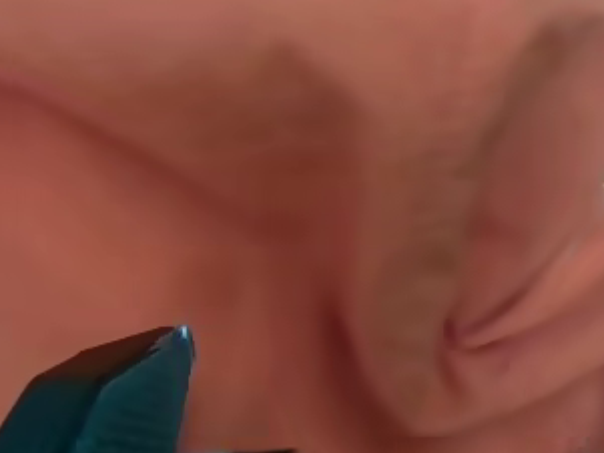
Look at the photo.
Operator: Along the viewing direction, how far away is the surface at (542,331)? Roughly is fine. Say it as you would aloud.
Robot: One hundred seven millimetres
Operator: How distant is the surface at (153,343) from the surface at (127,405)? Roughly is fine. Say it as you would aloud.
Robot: Eleven millimetres
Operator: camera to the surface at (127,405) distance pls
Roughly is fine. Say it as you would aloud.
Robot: Eighty-one millimetres
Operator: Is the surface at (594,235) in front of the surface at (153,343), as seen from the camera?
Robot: No
